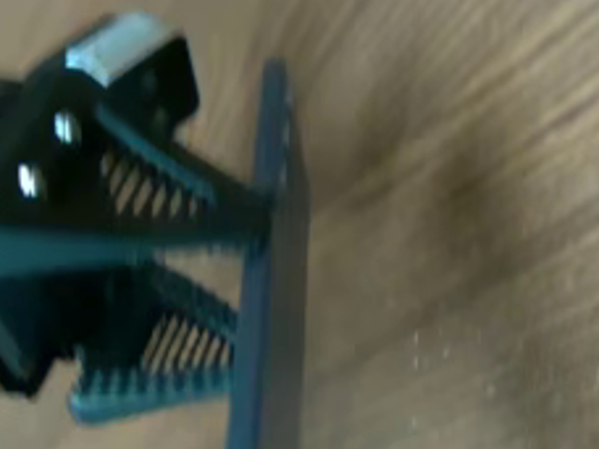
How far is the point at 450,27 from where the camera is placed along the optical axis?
37.0 cm

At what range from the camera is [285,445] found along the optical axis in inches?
9.58

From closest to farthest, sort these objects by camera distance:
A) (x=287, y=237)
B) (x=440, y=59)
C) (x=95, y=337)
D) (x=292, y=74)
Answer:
(x=287, y=237) < (x=95, y=337) < (x=440, y=59) < (x=292, y=74)

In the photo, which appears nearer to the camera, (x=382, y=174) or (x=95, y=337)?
(x=95, y=337)

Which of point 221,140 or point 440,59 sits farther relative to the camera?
point 221,140

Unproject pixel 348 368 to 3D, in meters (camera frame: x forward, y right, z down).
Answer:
(0.427, 0.025, 0.073)

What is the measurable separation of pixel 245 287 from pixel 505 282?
146mm

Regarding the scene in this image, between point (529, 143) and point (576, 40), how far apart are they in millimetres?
42

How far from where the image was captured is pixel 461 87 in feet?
1.192

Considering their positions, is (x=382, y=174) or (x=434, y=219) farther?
(x=382, y=174)

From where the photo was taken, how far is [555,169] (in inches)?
12.67

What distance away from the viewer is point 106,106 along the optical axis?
25.3 cm

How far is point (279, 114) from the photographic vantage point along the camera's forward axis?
11.18 inches

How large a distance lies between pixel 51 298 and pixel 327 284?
0.181 meters

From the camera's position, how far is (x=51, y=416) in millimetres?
800

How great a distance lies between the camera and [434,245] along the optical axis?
376 millimetres

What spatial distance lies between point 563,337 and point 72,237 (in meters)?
0.187

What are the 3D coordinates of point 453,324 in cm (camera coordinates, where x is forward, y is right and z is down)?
(36.7, 6.7, 4.4)

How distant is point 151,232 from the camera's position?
0.234m

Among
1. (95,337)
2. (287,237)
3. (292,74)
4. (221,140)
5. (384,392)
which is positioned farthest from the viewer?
(221,140)

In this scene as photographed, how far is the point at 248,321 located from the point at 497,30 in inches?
7.24

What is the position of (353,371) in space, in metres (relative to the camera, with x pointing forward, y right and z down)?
(0.423, 0.027, 0.074)

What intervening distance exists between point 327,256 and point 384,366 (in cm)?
6.9
